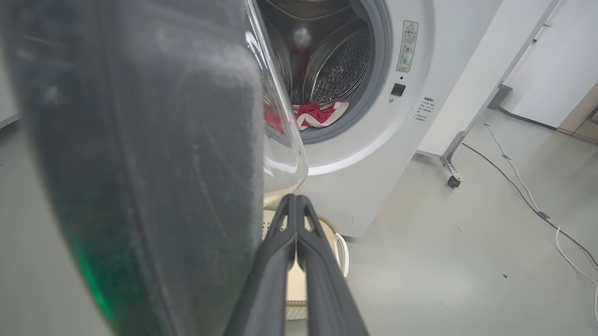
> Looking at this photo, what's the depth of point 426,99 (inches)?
16.0 in.
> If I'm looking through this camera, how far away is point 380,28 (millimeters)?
354 mm.
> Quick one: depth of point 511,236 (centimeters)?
90.5 cm.
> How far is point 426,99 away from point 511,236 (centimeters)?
89.2 cm.
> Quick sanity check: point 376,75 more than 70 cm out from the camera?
No.
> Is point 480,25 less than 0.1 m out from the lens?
No.
